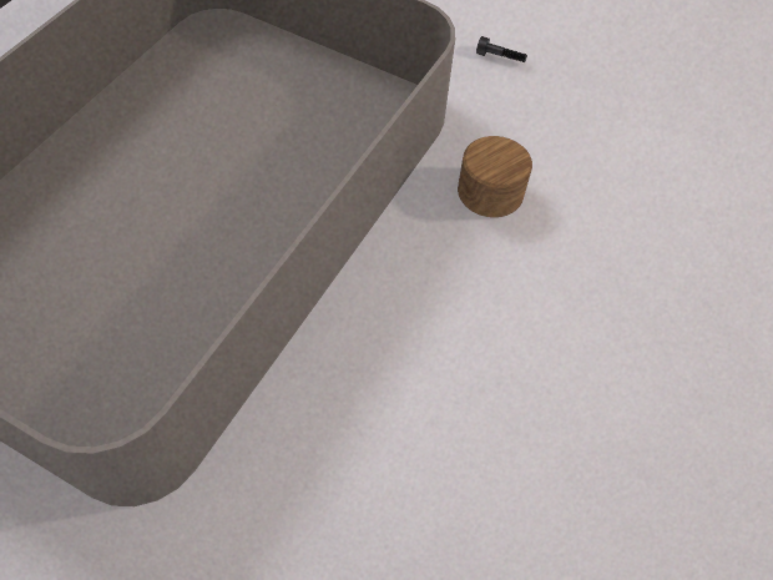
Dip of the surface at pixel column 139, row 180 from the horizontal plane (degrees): 0
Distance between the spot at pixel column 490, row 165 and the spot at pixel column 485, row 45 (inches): 5
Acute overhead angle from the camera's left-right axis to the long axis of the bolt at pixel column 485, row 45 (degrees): 22
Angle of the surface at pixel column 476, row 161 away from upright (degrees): 90
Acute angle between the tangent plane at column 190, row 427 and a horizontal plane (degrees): 90
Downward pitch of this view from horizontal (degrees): 57
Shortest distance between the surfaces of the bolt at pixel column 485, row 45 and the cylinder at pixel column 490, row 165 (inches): 4
